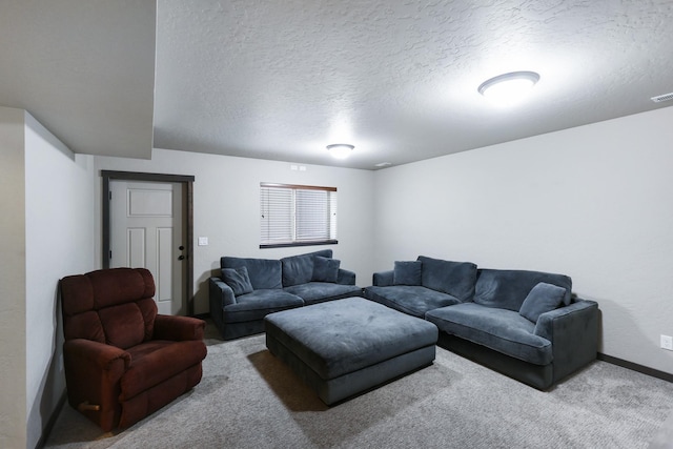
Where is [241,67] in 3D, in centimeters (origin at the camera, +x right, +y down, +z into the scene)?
(-63, -103, 200)

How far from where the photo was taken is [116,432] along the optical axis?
209 cm

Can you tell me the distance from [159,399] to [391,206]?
4.62 metres

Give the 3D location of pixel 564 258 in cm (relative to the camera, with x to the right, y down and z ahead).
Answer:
(261, 39, 346)

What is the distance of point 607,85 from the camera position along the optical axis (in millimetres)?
2270

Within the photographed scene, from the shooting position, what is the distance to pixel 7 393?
5.84 feet

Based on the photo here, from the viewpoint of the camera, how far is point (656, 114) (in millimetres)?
2783

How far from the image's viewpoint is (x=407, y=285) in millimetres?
4777

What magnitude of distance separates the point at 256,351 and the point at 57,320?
180 centimetres

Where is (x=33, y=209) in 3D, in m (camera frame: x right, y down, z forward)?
(-1.95, -0.09, 1.94)

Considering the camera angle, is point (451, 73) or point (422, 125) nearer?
point (451, 73)

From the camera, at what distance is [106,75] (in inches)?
56.4

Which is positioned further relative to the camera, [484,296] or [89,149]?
[484,296]

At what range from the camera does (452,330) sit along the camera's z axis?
10.9ft

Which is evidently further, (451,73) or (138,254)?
(138,254)

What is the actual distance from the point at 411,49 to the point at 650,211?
9.43 ft

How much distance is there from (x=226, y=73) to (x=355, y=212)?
4.24m

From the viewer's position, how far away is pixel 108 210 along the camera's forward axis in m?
3.83

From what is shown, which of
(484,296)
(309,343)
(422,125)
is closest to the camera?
(309,343)

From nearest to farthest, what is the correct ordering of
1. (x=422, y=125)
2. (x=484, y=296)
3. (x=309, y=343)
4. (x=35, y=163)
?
(x=35, y=163)
(x=309, y=343)
(x=422, y=125)
(x=484, y=296)

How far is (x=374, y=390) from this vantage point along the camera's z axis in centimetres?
264

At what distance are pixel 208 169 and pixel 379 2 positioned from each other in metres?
3.78

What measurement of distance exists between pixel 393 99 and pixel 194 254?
11.5 ft
